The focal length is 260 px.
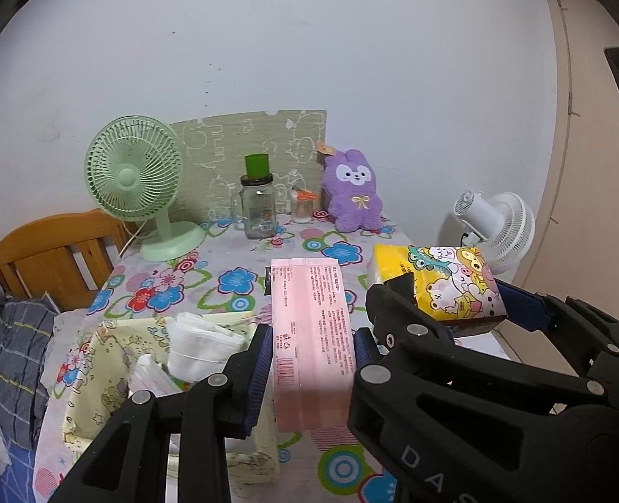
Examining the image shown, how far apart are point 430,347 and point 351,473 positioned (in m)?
0.223

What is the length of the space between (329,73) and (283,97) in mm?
135

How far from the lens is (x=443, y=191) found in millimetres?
790

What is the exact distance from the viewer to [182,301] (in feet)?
1.340

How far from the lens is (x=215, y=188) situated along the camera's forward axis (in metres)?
0.653

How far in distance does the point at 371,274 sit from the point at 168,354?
0.253m

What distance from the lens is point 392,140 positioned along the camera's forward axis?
67.4 centimetres

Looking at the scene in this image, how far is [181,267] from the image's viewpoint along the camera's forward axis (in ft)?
1.635

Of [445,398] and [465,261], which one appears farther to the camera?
[465,261]

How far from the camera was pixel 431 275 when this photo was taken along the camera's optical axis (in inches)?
4.79

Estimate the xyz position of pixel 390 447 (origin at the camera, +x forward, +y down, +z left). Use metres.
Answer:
(0.047, 0.047, -0.020)

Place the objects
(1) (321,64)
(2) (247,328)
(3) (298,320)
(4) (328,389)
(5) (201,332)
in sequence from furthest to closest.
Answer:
(1) (321,64) > (2) (247,328) > (5) (201,332) > (3) (298,320) > (4) (328,389)

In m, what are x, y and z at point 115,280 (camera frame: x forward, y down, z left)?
(0.452, 0.058, 0.427)

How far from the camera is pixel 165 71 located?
1.500ft

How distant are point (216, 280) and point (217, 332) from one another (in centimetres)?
24.8

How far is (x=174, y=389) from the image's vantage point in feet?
0.650

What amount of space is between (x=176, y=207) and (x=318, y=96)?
0.482 meters

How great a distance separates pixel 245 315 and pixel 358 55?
0.672m

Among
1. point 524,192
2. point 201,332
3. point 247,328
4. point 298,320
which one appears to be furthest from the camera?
point 524,192

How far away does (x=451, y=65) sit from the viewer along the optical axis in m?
0.562

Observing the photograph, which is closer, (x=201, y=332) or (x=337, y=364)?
(x=337, y=364)

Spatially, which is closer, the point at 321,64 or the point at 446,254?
the point at 446,254

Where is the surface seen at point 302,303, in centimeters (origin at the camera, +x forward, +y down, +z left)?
(12.8, 2.6, 0.3)
